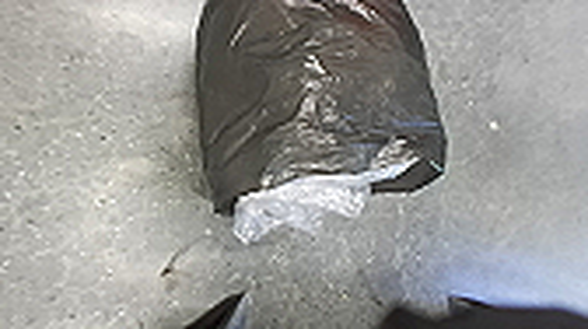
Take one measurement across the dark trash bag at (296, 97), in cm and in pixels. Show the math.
True span ≈ 24.7 cm
Edge pixels: (200, 108), (430, 82)
Apparent span = √((430 − 200)² + (108 − 82)²) = 231 px
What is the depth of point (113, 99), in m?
0.431
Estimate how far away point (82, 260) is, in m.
0.422
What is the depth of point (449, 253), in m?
0.647
